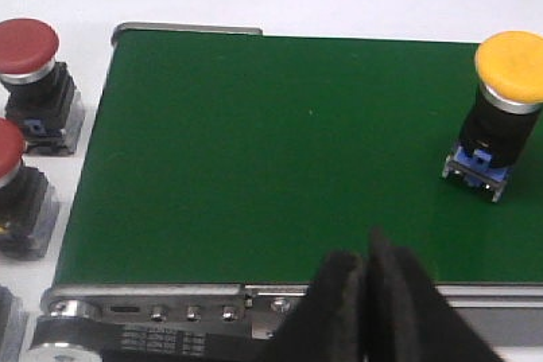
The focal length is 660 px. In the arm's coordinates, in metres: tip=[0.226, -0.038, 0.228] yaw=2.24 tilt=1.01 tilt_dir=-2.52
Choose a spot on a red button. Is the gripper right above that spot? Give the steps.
Red button: pixel (16, 46)
Where the gripper would land: below the image
Offset right in the image ≈ -0.162 m
Offset up in the image ≈ 0.201 m
Image right, in the arm's axes = (cos(yaw), sin(yaw)) = (cos(2.24), sin(2.24)) = (-0.620, 0.784)
Image up, in the arm's axes = (-sin(yaw), cos(yaw)) = (-0.784, -0.620)
Move = offset right · image right + offset up · image up = -0.162 · (-0.620, 0.784) + 0.201 · (-0.784, -0.620) = (-0.057, -0.252) m
Goal = tip + move = (0.226, -0.038) + (-0.057, -0.252) = (0.169, -0.290) m
Length of the move = √((-0.057)² + (-0.252)²) = 0.258 m
Lined up (within 0.02 m)? 0.258 ≥ 0.02, so no
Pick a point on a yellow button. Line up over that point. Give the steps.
Yellow button: pixel (522, 66)
Where the gripper would land: below the image
Offset right in the image ≈ 0.071 m
Offset up in the image ≈ 0.141 m
Image right, in the arm's axes = (cos(yaw), sin(yaw)) = (cos(2.24), sin(2.24)) = (-0.620, 0.784)
Image up, in the arm's axes = (-sin(yaw), cos(yaw)) = (-0.784, -0.620)
Move = offset right · image right + offset up · image up = 0.071 · (-0.620, 0.784) + 0.141 · (-0.784, -0.620) = (-0.155, -0.032) m
Goal = tip + move = (0.226, -0.038) + (-0.155, -0.032) = (0.071, -0.070) m
Length of the move = √((-0.155)² + (-0.032)²) = 0.158 m
Lined up already (within 0.02 m)? 0.158 ≥ 0.02, so no
